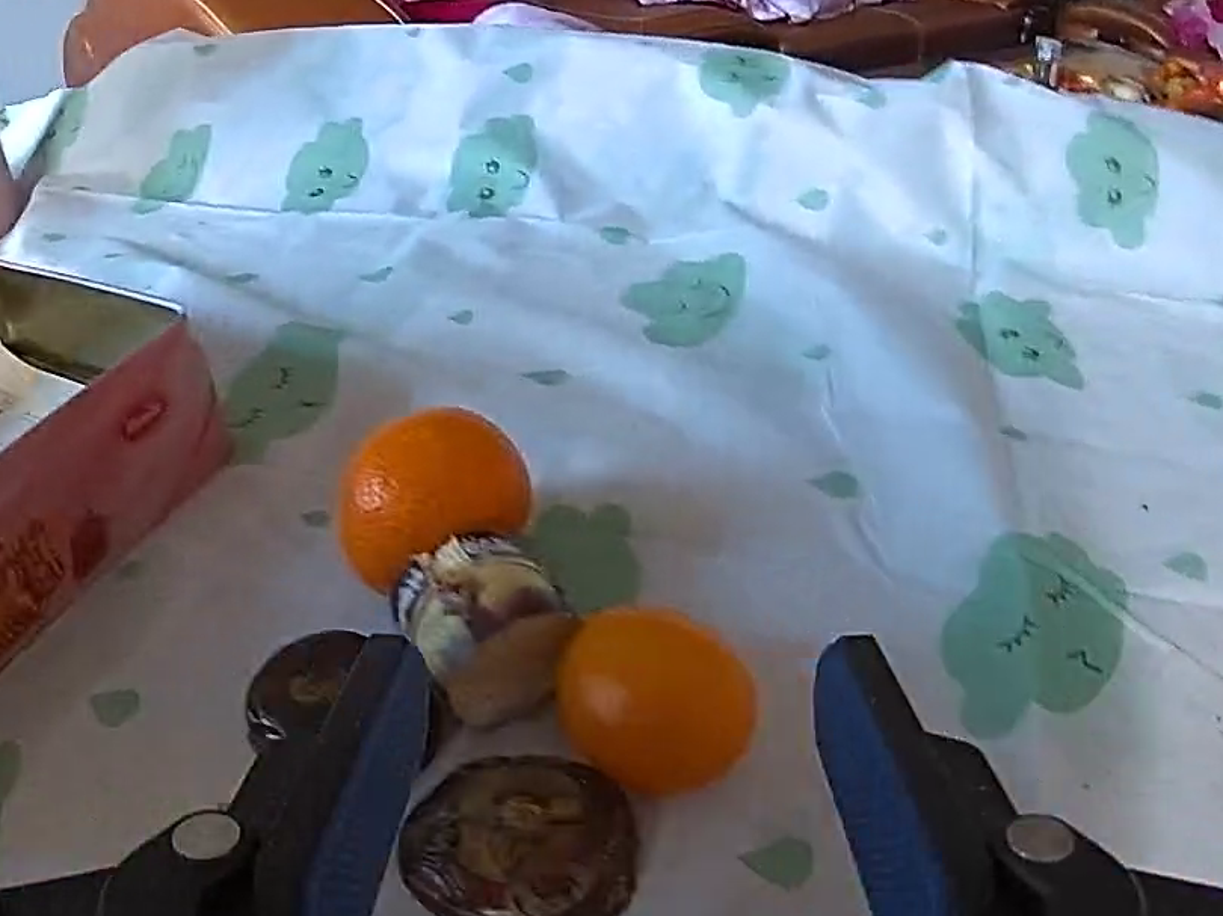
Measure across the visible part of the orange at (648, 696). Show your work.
Physical size ≈ 3.9 cm
Edges: (569, 643), (740, 757)
Size in pixels = √((740 − 569)² + (757 − 643)²) = 206 px
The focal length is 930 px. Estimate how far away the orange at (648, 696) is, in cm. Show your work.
Distance from the camera = focal length × physical size ÷ size in pixels = 930 × 3.9 ÷ 206 = 17.6 cm
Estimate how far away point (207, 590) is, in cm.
22.2
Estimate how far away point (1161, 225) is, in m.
0.35
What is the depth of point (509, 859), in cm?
14.2
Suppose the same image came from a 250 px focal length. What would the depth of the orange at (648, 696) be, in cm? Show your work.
Distance from the camera = focal length × physical size ÷ size in pixels = 250 × 3.9 ÷ 206 = 4.7 cm
